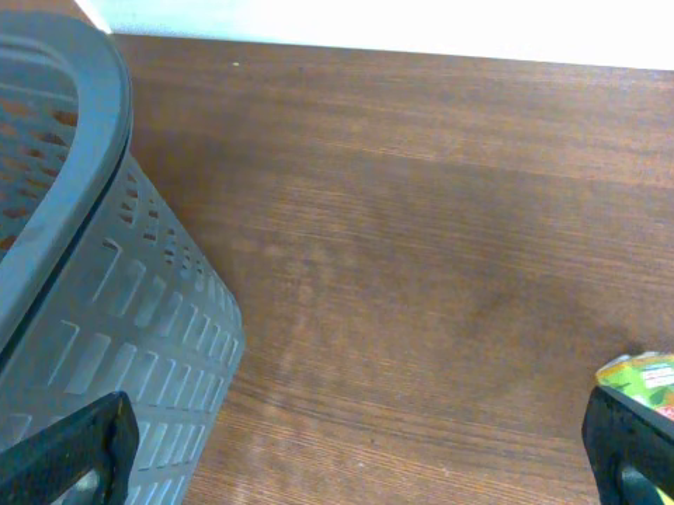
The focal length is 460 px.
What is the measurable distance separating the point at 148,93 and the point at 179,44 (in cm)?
8.6

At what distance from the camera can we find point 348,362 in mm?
400

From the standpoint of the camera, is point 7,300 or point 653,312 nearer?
point 7,300

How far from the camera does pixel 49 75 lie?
200 mm

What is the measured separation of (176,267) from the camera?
25.8 centimetres

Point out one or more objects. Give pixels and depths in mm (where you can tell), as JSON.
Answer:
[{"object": "packet", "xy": [650, 379], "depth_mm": 307}, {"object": "grey perforated basket", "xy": [27, 211]}]

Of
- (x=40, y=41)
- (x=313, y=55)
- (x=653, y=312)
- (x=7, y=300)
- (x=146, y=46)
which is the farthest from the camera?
(x=146, y=46)

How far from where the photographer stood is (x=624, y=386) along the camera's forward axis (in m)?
0.31

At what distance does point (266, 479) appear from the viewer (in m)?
0.37

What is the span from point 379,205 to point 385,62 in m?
0.20

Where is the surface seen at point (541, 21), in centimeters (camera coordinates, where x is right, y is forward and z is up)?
(21.3, 46.1, 24.1)

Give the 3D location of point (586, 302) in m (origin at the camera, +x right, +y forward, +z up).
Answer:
(0.217, 0.383, -0.043)

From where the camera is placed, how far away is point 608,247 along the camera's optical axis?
39.9 centimetres

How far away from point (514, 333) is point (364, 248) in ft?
0.52

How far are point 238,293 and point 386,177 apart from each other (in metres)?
0.19

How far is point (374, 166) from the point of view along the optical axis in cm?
48.0

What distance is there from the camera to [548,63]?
494mm

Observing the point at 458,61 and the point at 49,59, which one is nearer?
the point at 49,59
